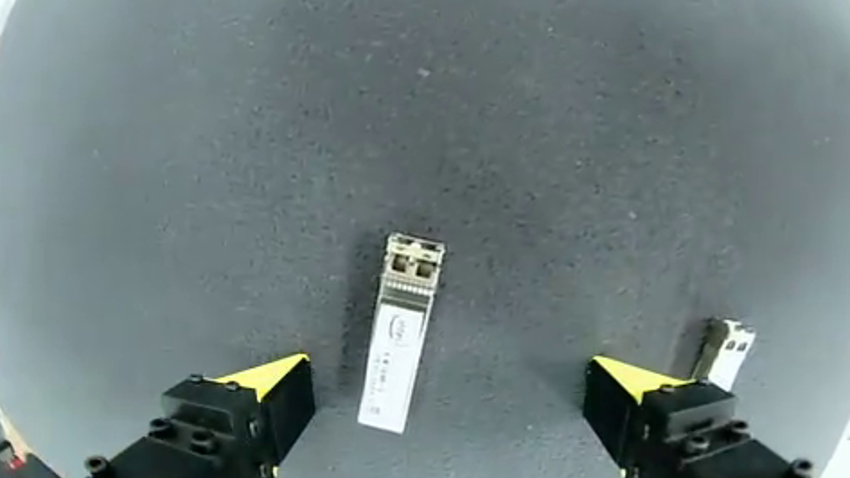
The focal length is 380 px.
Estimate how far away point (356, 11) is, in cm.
9.8
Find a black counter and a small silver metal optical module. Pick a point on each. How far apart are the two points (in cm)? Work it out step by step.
Black counter: pixel (430, 56), depth ≈ 9.9 cm
Small silver metal optical module: pixel (399, 356), depth ≈ 9.2 cm
Gap across the image ≈ 8.1 cm
Depth gap = 9.9 - 9.2 = 0.7 cm
Total distance = √(gap across the image² + depth gap²) = √(8.1² + 0.7²) = 8.1 cm
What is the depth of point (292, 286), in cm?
10.2
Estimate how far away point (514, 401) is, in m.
0.102
